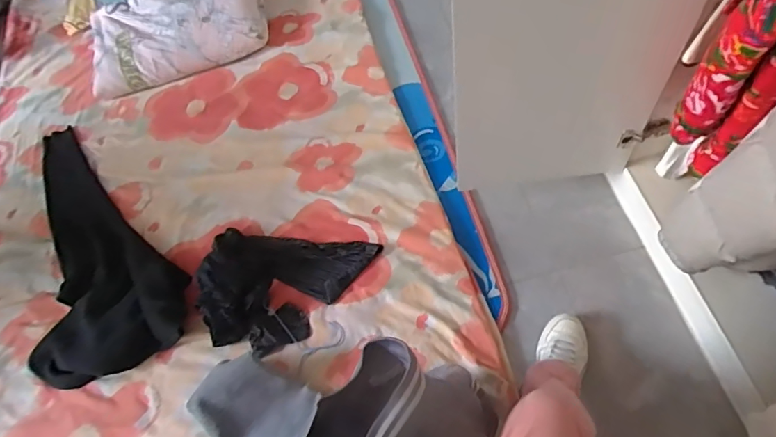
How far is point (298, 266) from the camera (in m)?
1.097
